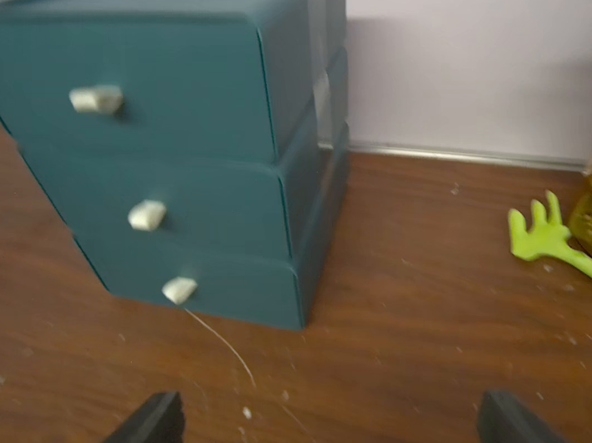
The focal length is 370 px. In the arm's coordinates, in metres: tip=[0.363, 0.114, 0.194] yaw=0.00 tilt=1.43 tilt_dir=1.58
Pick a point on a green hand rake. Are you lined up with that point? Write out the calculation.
Green hand rake: at (573, 260)
Spot straight below the gripper: below the image
Gap right in the image: about 0.218 m
Gap up in the image: about 0.205 m
Image right, in the arm's axes = (cos(yaw), sin(yaw)) = (cos(0.00), sin(0.00)) = (1.000, 0.000)
Image up, in the arm's axes = (-sin(yaw), cos(yaw)) = (0.000, 1.000)
Move = gap right * image right + gap up * image up = 0.218 * (1.000, 0.000) + 0.205 * (0.000, 1.000) = (0.218, 0.205) m
Goal = tip + move = (0.363, 0.114) + (0.218, 0.205) = (0.581, 0.319) m
Length of the move = sqrt(0.218^2 + 0.205^2) = 0.299 m
Lined up (within 0.02 m)? 0.299 >= 0.02, so no
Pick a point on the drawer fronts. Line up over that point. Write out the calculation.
Drawer fronts: at (168, 126)
Spot straight below the gripper: below the image
Gap right in the image: about -0.086 m
Gap up in the image: about 0.148 m
Image right, in the arm's axes = (cos(yaw), sin(yaw)) = (cos(0.00), sin(0.00)) = (1.000, 0.000)
Image up, in the arm's axes = (-sin(yaw), cos(yaw)) = (0.000, 1.000)
Move = gap right * image right + gap up * image up = -0.086 * (1.000, 0.000) + 0.148 * (0.000, 1.000) = (-0.086, 0.148) m
Goal = tip + move = (0.363, 0.114) + (-0.086, 0.148) = (0.277, 0.262) m
Length of the move = sqrt((-0.086)^2 + 0.148^2) = 0.171 m
Lined up before the move (within 0.02 m)? 0.171 >= 0.02, so no
